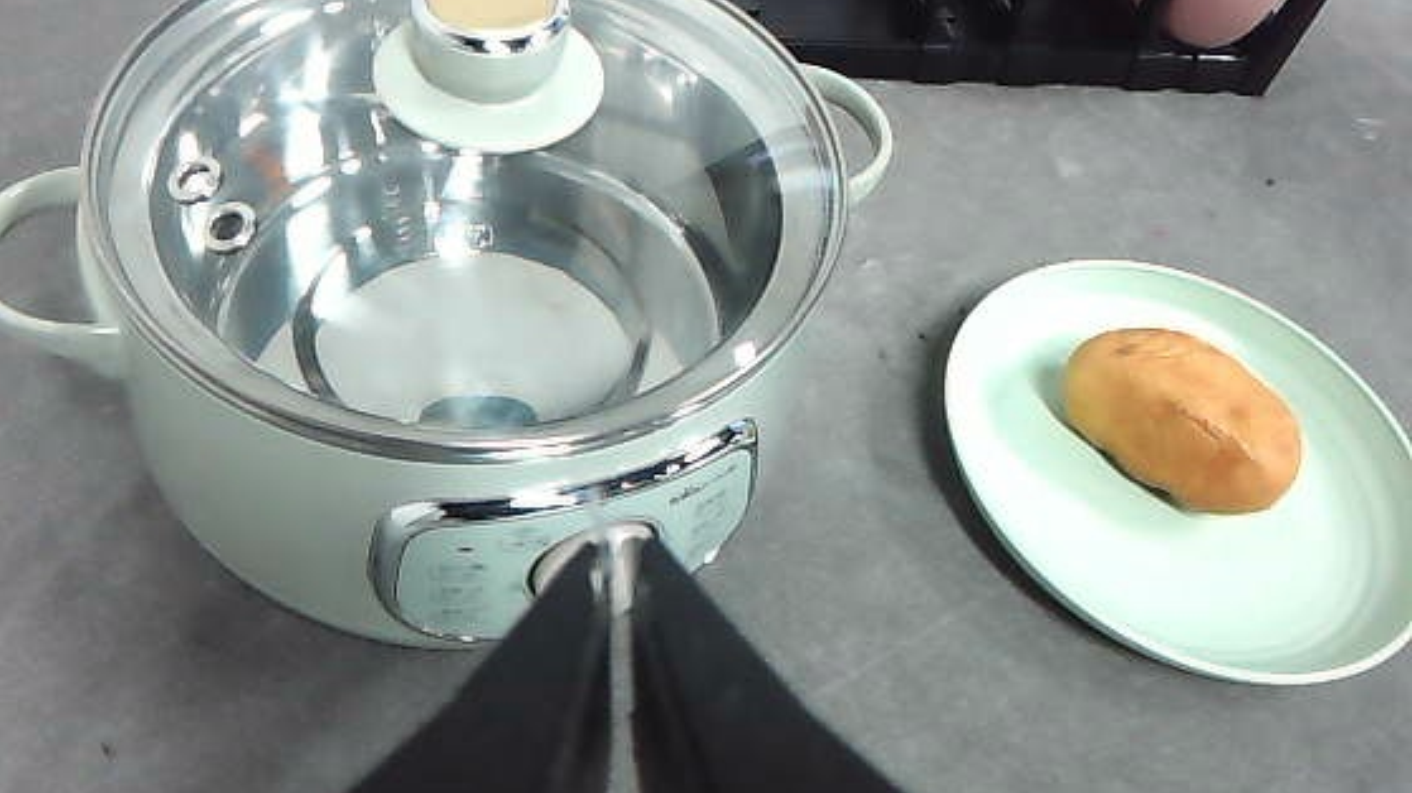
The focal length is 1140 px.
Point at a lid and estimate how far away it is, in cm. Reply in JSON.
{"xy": [327, 223], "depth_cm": 44.5}
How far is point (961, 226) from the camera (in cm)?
58.5
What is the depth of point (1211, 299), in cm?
53.5
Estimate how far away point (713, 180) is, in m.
0.458
